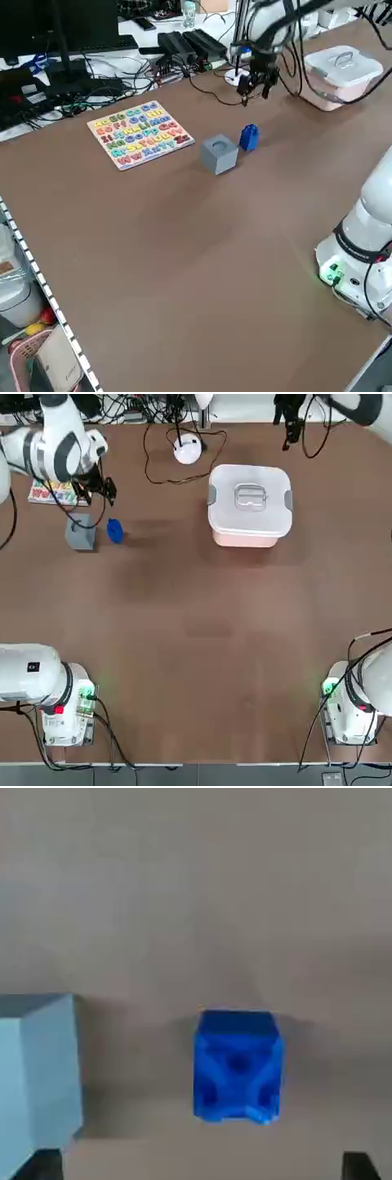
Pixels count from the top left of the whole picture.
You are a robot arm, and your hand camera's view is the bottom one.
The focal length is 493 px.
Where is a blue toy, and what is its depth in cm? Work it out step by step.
Position in the image: (236, 1065)
Opposite edges: (193, 1066), (284, 1066)
Apparent size = 284 − 193 = 91 px
True size ≈ 4.5 cm
Depth = focal length × true size ÷ apparent size = 493 × 4.5 ÷ 91 = 24.4 cm
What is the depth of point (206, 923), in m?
0.31
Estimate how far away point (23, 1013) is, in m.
0.26
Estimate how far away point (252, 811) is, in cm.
29.9
